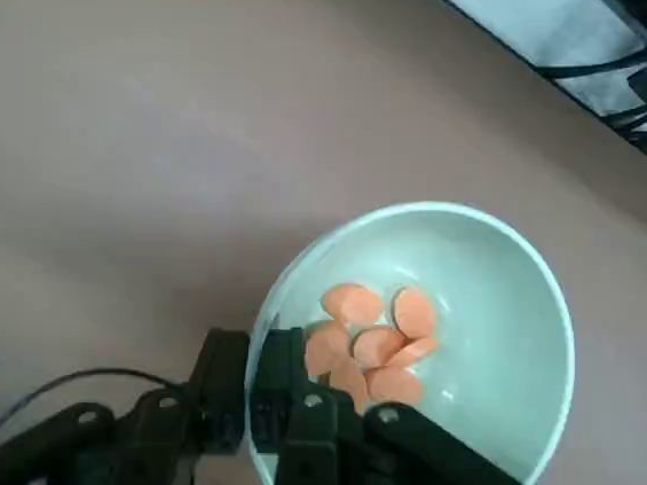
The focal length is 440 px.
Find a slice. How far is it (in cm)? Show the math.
Position in the image: (376, 346)
Endpoints: (359, 363), (393, 329)
Apparent size = √((393 - 359)² + (363 - 329)²) = 48 px
True size ≈ 2.0 cm
Depth = focal length · true size / apparent size = 440 · 2.0 / 48 = 18.3 cm
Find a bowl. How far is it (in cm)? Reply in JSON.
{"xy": [498, 381], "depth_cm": 17.3}
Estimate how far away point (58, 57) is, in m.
0.23
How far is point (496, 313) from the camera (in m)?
0.17
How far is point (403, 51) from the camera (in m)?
0.26
